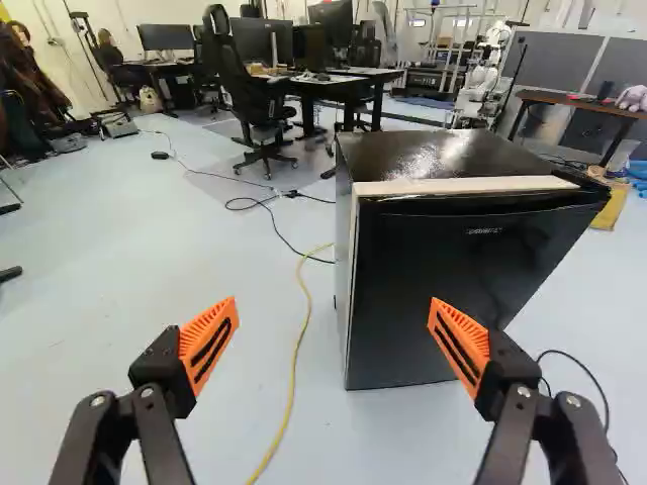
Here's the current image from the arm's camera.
- Tell me the distance between the camera and the fridge at pixel column 454, row 284. Use a full sentence.
- Measured from the camera, the fridge at pixel column 454, row 284 is 1.8 ft away.
- Quick one: the spot at pixel column 186, row 46 or the spot at pixel column 545, row 424, which is farther out from the camera? Use a full sentence.
- For the spot at pixel column 545, row 424 versus the spot at pixel column 186, row 46, the deeper object is the spot at pixel column 186, row 46.
- Quick one: depth of the spot at pixel column 145, row 179? Use a full sentence.
- Measured from the camera, the spot at pixel column 145, row 179 is 7.7 ft away.
- Distance from camera to the spot at pixel column 338, row 116 minus distance to the spot at pixel column 172, row 254: what is it? Use a full sentence.
- The distance from the camera to the spot at pixel column 338, row 116 minus the distance to the spot at pixel column 172, row 254 comes out to 8.6 ft.
- Looking at this photo, what's the depth of the spot at pixel column 75, row 283? Use a full sentence.
- The camera sees the spot at pixel column 75, row 283 at a depth of 4.3 ft.
- Camera-to-spot at pixel column 351, row 264 range? Use a full sentence.
- In camera coordinates, the spot at pixel column 351, row 264 has a depth of 1.8 ft.
